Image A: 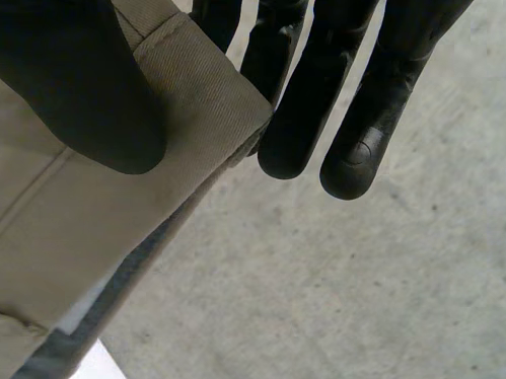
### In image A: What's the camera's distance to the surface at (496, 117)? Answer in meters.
0.655 m

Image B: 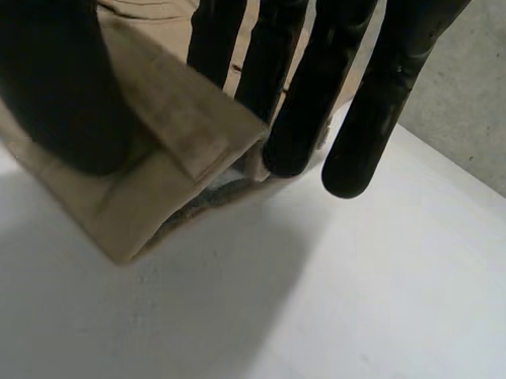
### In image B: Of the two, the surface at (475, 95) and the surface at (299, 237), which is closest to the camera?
the surface at (299, 237)

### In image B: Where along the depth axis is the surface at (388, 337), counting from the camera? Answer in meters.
0.152 m

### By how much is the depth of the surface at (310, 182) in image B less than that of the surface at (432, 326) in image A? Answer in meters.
0.414 m

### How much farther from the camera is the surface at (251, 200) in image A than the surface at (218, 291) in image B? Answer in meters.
0.586 m

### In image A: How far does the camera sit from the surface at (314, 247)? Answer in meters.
0.679 m

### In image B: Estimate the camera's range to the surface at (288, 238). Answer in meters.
0.166 m

